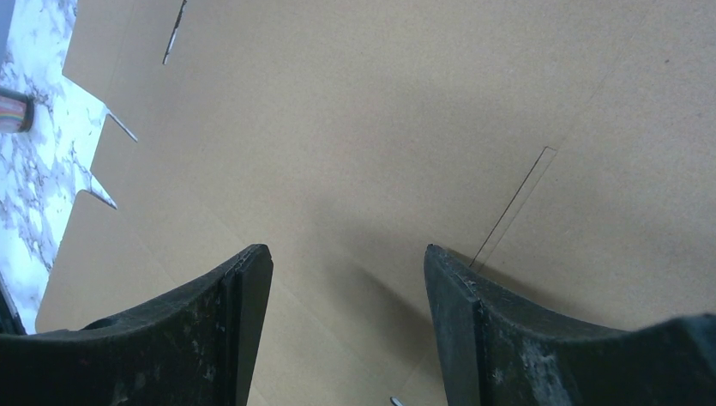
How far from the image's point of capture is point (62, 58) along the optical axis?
1.215 ft

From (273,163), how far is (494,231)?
0.12 meters

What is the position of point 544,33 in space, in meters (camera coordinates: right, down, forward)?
(0.068, -0.062, 0.135)

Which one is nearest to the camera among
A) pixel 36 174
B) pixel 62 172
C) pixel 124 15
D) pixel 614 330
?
pixel 614 330

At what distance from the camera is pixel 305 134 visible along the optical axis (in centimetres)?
19.3

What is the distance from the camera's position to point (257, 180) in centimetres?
21.1

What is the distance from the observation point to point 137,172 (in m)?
0.28

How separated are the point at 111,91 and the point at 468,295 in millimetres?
342

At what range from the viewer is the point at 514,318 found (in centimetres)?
7.4

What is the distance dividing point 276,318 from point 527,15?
0.593ft

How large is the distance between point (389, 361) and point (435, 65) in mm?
129

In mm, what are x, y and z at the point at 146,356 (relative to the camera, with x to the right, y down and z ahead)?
(-36, 26, 63)

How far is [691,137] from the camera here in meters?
0.11

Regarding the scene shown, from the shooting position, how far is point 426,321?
0.506 feet

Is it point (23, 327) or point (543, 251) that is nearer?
point (543, 251)

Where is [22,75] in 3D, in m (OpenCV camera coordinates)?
(-0.385, -0.147, 0.426)

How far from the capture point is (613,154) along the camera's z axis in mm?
122

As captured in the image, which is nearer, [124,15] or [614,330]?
[614,330]

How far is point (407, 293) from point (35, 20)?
1.680ft

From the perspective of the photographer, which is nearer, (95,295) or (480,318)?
(480,318)

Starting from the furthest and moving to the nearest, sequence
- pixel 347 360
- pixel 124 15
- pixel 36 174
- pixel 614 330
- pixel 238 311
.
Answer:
1. pixel 36 174
2. pixel 124 15
3. pixel 347 360
4. pixel 238 311
5. pixel 614 330

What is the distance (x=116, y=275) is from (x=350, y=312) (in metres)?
0.22

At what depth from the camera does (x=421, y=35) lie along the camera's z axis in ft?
0.53
